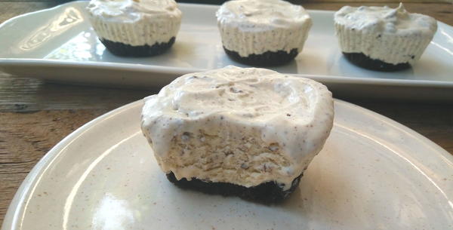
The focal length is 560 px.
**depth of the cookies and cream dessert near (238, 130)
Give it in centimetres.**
I'd say 20.0 cm.

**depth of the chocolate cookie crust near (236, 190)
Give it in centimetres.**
I'd say 21.5 cm.

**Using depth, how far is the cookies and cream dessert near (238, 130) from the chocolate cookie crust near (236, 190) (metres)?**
It comes to 0.028 m.

